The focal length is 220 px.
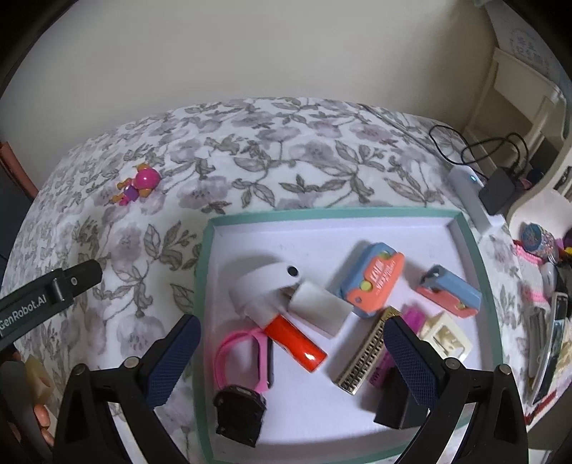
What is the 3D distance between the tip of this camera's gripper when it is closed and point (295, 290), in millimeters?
33

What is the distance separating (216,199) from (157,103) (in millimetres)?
429

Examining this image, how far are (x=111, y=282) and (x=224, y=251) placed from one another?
163 mm

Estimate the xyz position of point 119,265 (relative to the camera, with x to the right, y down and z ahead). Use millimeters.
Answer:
(-219, 18, 220)

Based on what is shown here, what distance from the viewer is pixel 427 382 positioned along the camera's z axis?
60 millimetres

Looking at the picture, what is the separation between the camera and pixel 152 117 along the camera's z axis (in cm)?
40.9

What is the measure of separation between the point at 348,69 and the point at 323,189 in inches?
12.89

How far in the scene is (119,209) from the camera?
264 millimetres

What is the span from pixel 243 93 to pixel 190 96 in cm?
13.6

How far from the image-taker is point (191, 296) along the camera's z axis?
204 millimetres

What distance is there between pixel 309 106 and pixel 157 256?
378 millimetres

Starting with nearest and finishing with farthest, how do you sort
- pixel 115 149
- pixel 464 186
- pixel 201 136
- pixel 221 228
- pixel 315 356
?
pixel 315 356, pixel 221 228, pixel 464 186, pixel 201 136, pixel 115 149

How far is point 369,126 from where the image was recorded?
1.086 feet

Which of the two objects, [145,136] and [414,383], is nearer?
[414,383]

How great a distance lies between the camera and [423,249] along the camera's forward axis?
21.8 centimetres

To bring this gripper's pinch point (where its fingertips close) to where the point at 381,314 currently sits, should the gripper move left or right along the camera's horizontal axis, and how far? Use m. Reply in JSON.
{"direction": "right", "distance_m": 0.078}

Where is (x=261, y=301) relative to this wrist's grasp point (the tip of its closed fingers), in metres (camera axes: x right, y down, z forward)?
(-0.023, 0.002, 0.039)

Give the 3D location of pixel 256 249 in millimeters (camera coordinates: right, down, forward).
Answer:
(-34, -3, 223)

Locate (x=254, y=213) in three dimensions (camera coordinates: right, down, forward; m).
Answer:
(-0.035, -0.037, 0.209)

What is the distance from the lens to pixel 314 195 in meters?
0.257

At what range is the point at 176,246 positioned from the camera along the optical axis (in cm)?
23.0

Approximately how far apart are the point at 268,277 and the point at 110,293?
215 millimetres

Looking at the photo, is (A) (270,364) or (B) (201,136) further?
(B) (201,136)

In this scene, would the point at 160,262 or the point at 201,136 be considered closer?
the point at 160,262

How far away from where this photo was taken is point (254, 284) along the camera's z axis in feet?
0.519

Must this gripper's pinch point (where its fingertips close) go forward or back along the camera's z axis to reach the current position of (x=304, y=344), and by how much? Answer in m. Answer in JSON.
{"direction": "forward", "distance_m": 0.026}

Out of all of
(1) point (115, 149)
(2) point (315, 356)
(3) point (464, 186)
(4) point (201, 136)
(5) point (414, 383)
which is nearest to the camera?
(5) point (414, 383)
